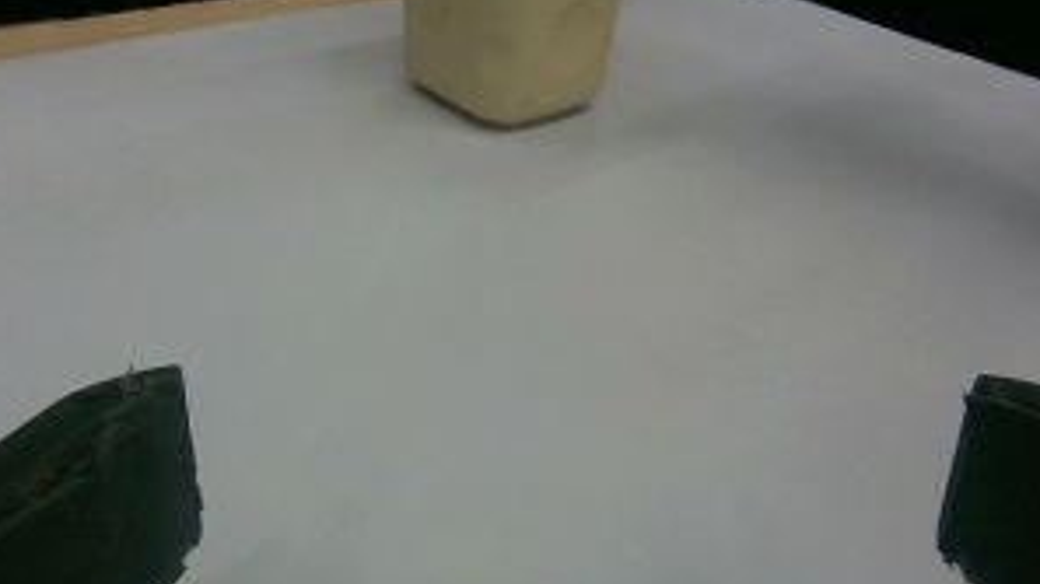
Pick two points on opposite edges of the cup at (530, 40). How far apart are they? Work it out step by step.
Real span ≈ 9.8 cm
Edges: (404, 40), (611, 40)
Span in pixels = 611 − 404 = 207 px
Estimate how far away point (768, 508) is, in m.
0.204
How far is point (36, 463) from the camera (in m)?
0.066
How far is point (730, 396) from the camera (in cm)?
23.6
